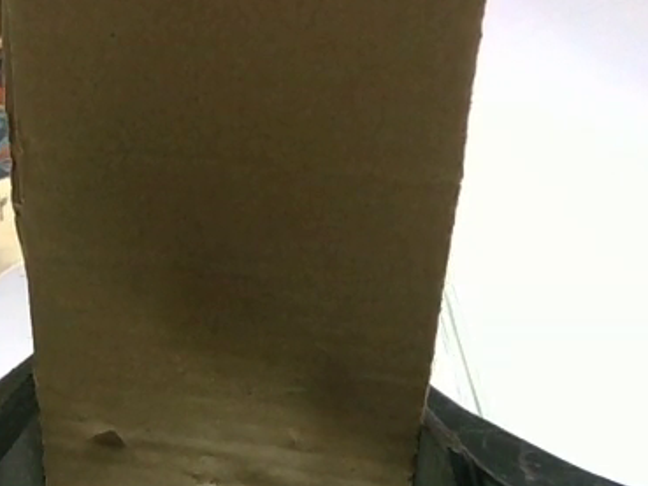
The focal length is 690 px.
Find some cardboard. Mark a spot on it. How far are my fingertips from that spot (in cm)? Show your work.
Where the fingertips would meet: pixel (216, 344), depth ≈ 14.9 cm
Cardboard: pixel (243, 14), depth ≈ 7.4 cm
Ahead = object depth − fingertip depth = 7.4 − 14.9 = -7.5 cm
Right of the fingertips ≈ 0.5 cm
Down from the fingertips ≈ -4.5 cm
Straight-line distance = √(ahead² + right² + down²) = √((-7.5)² + 0.5² + (-4.5)²) = 8.8 cm
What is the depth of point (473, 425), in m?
0.09
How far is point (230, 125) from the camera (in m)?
0.08
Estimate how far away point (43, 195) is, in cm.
8.6
